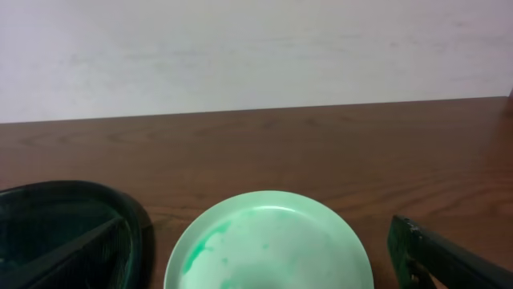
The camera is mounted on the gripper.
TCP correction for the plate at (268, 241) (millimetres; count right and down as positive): 14, 142
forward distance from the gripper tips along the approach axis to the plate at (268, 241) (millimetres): 140
